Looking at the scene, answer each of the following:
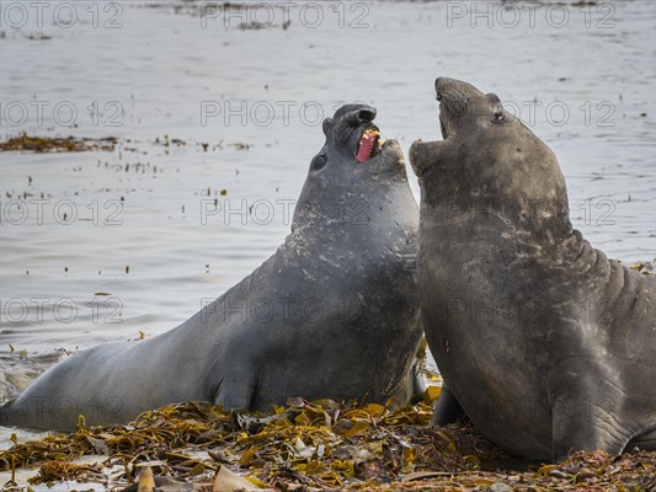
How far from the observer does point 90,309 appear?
25.2 m

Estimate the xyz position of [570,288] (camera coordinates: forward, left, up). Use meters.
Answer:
(12.60, -1.14, -0.20)

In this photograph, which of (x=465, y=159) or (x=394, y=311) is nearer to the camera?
(x=465, y=159)

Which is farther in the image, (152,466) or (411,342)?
(411,342)

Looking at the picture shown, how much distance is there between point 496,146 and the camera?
13.0m

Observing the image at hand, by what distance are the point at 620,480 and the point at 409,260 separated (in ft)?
15.4

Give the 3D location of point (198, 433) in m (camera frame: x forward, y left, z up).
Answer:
(13.94, 0.67, -0.97)

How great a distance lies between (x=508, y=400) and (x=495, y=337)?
31 centimetres

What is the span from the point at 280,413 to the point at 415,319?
1.56 m

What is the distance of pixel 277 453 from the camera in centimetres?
1244

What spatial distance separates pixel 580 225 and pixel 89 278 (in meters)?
6.03

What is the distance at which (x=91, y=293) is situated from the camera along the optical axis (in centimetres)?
2613

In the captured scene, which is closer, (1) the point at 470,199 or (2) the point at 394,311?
(1) the point at 470,199

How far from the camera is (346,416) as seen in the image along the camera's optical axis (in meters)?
14.1

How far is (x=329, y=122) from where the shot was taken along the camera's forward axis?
16.8 m

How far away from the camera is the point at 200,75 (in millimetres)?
70617

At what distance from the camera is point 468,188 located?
1289 cm

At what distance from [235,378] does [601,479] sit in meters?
4.85

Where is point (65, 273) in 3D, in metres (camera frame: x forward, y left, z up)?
(27.77, 2.71, -0.29)

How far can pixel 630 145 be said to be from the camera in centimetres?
4211

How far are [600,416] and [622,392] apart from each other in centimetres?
30
